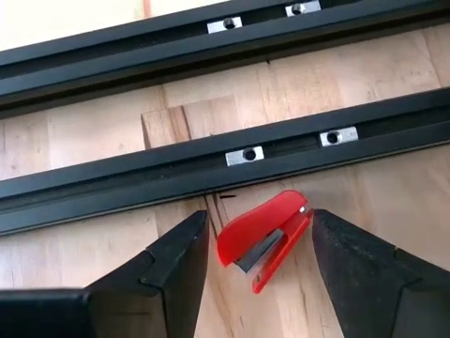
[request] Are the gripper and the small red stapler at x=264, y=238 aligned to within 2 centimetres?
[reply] Yes.
